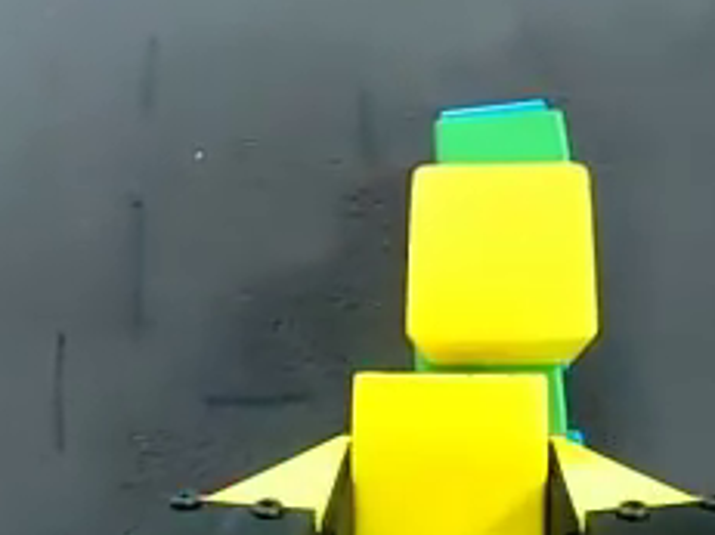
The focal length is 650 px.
- To pick up the yellow cube at 502,245, how wide is it across in cm? Roughly is fine.
- 3 centimetres
